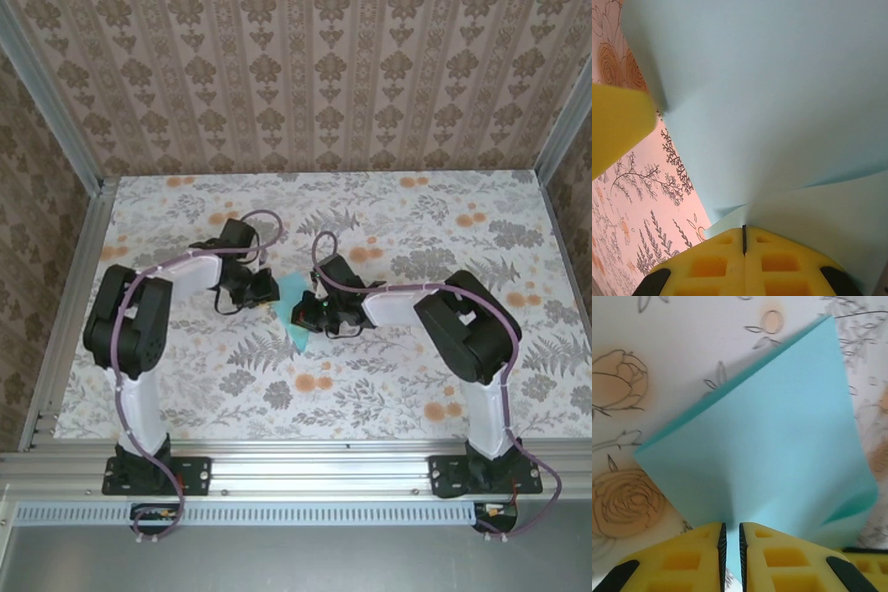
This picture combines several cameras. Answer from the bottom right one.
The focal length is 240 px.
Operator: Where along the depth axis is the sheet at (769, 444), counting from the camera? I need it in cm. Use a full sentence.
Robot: The camera sees the sheet at (769, 444) at a depth of 10.4 cm.
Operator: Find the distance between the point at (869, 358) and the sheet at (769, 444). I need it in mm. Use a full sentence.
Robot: The real-world distance between the point at (869, 358) and the sheet at (769, 444) is approximately 68 mm.
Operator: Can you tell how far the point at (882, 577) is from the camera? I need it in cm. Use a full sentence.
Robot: The point at (882, 577) has a depth from the camera of 12.0 cm.
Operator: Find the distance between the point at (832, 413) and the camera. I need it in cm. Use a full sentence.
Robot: Along the camera's viewing axis, the point at (832, 413) is 11.8 cm out.
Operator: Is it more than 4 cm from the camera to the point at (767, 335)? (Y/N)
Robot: Y
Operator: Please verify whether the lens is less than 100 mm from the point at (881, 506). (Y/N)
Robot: N
